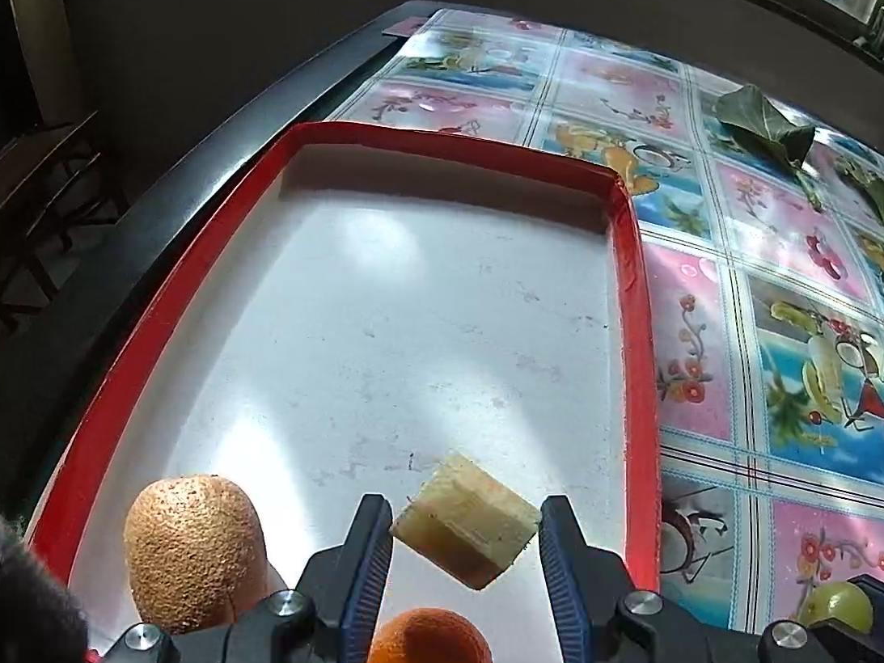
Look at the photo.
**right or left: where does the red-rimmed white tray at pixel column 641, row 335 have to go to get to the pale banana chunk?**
left

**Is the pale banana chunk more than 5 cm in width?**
nope

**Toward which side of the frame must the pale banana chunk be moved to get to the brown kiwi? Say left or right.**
left

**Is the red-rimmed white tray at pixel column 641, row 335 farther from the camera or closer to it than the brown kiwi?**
farther

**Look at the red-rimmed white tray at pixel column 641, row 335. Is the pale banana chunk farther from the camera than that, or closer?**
closer

